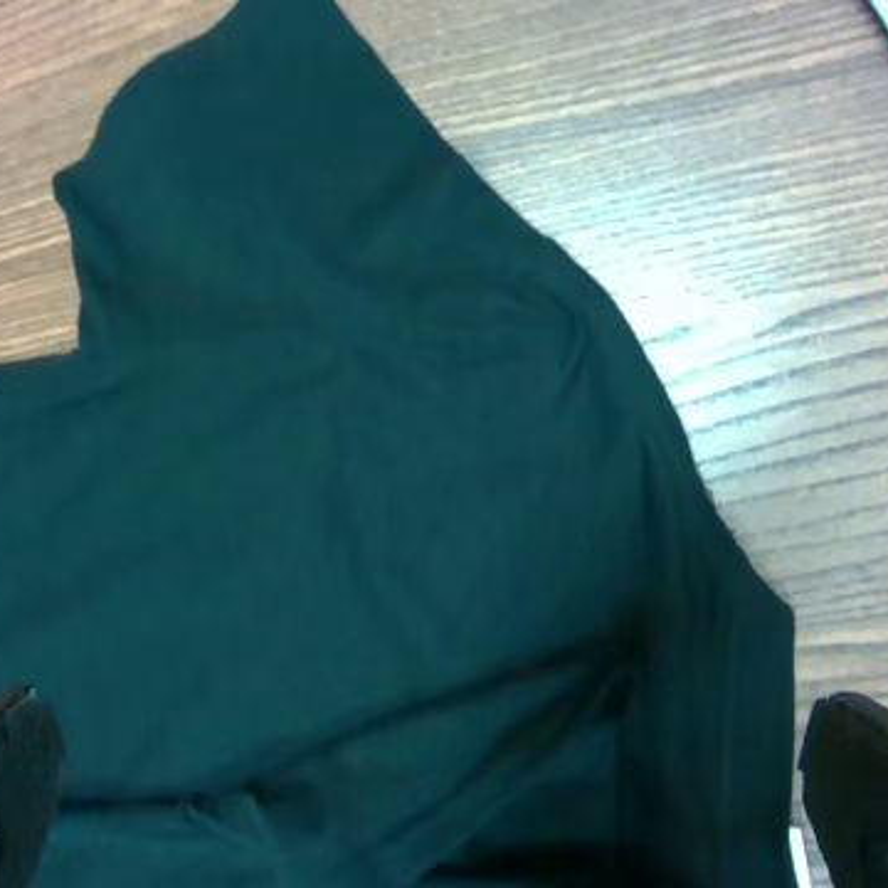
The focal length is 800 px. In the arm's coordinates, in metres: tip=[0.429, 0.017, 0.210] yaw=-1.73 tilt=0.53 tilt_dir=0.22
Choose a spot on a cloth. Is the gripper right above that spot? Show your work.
Cloth: pixel (314, 526)
Spot straight below the gripper: (550, 566)
Error right in the image ≈ -0.096 m
Error up in the image ≈ 0.013 m
Image right, in the arm's axes = (cos(yaw), sin(yaw)) = (cos(-1.73), sin(-1.73)) = (-0.159, -0.987)
Image up, in the arm's axes = (-sin(yaw), cos(yaw)) = (0.987, -0.159)
Move = error right × image right + error up × image up = -0.096 × (-0.159, -0.987) + 0.013 × (0.987, -0.159) = (0.028, 0.093) m
New position = tip + move = (0.429, 0.017) + (0.028, 0.093) = (0.457, 0.110) m
Distance to move = √(0.028² + 0.093²) = 0.097 m
Lined up (within 0.02 m)? 0.097 ≥ 0.02, so no
